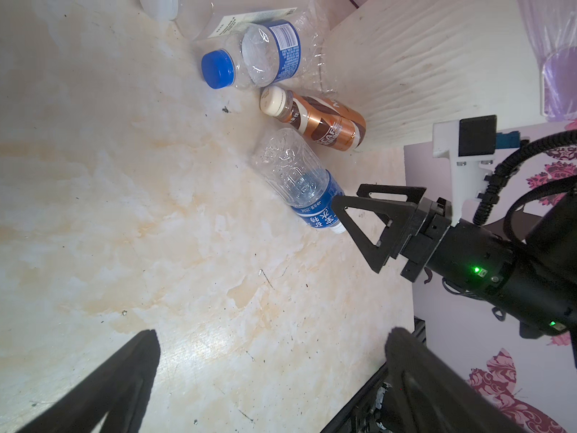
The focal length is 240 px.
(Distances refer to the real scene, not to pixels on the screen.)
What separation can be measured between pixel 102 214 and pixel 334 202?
0.21 meters

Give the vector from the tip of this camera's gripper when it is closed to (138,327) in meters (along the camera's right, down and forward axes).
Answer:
(-0.117, 0.039, 0.099)

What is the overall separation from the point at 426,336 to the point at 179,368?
733mm

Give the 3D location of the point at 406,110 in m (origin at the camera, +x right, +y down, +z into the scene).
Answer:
(0.164, -0.140, 0.346)

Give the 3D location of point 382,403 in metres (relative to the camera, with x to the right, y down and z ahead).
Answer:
(0.170, 0.320, 0.470)

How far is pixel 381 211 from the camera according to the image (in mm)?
231

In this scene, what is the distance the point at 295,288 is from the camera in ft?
1.11

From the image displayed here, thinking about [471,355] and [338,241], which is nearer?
[338,241]

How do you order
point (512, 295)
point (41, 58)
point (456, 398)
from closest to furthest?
point (456, 398), point (41, 58), point (512, 295)

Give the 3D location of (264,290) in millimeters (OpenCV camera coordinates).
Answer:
(-30, 83, 297)

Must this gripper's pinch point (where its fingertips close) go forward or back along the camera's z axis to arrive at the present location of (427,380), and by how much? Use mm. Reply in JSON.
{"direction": "back", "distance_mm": 19}

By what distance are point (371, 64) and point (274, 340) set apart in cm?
36.8

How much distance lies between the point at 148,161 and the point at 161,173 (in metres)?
0.01

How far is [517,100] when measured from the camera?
28.8 cm

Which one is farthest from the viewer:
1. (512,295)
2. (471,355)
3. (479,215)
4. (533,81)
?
(471,355)

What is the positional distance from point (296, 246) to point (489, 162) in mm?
220

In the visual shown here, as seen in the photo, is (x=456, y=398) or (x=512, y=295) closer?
(x=456, y=398)

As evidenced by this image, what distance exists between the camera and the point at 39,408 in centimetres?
15.2

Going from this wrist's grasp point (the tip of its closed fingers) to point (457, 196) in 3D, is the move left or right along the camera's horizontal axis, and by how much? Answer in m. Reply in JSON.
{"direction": "right", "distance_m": 0.162}

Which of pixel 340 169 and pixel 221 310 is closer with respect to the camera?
pixel 221 310

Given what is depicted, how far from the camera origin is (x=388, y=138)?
1.329 ft

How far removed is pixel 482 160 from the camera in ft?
0.73

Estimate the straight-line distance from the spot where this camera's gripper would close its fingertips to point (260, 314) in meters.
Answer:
0.21

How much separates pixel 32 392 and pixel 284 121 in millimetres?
316

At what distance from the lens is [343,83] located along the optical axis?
374 mm

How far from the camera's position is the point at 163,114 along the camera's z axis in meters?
0.21

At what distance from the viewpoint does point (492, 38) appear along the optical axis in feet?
0.84
